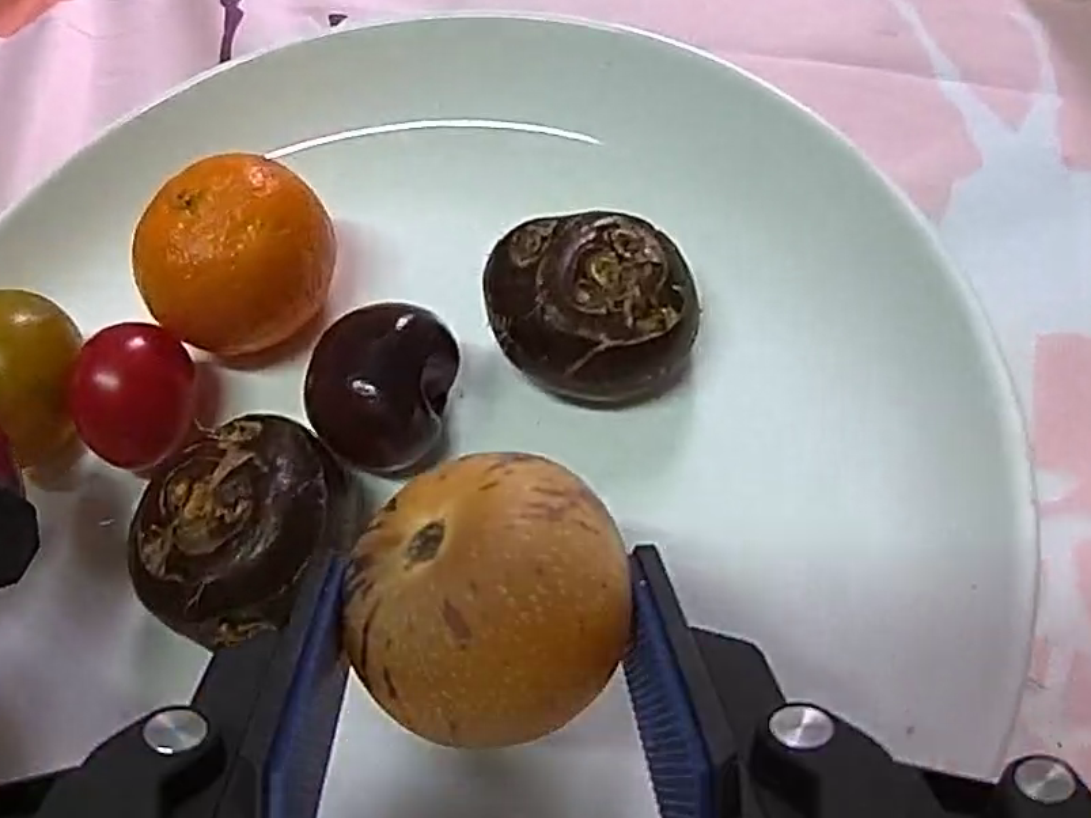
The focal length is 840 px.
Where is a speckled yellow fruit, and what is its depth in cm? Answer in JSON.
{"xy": [489, 579], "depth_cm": 9.9}
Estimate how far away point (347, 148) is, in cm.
21.6
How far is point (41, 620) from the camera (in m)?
0.166
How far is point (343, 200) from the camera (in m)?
0.212
